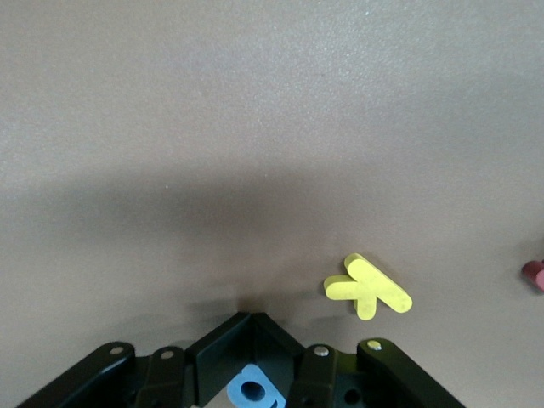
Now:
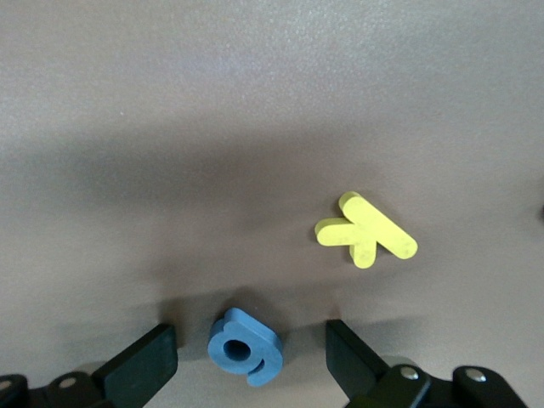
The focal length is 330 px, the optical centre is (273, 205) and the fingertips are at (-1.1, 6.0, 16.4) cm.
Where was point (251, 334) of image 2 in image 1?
[266, 377]
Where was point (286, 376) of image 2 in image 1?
out of view
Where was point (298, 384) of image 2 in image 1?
out of view
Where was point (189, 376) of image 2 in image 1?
out of view
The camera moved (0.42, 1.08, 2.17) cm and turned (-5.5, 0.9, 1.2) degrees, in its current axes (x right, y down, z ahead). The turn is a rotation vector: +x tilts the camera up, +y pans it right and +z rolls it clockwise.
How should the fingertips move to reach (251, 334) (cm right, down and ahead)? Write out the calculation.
Same point in image 1: (266, 377)
Lens distortion: small
With the camera's turn undone = (266, 377) rotated by (5.5, -0.9, -1.2) degrees = (264, 339)
Shift in x = 264 - 251 = 13 px
Pixels from centre = 264 - 273 = -9 px
Depth = (focal length × move right - pixels from centre × move ahead) / shift = (330 × 0.42 - (-9) × 2.17) / 13 = (138.6 - (-19.53)) / 13 = 158.13 / 13 = 12.2 cm
Right of the camera = (x - centre x) × depth / focal length = (251 - 273) × 12.2 / 330 = -0.8 cm
Down from the camera = (y - centre y) × depth / focal length = (334 - 205) × 12.2 / 330 = 4.8 cm
Offset = (right, down, depth) - fingertips = (-0.8, 4.8, 12.2) - (-1.1, 6.0, 16.4) = (0.3, -1.2, -4.2) cm
Would closing now pinch that exact spot? maybe
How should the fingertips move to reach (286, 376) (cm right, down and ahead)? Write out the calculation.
Same point in image 1: out of view, so can't triangulate
Depth ≈ 14.6 cm
Right of the camera ≈ 0.5 cm
Down from the camera ≈ 7.7 cm
Offset = (right, down, depth) - fingertips = (0.5, 7.7, 14.6) - (-1.1, 6.0, 16.4) = (1.6, 1.7, -1.8) cm
Would closing now pinch that exact spot? maybe
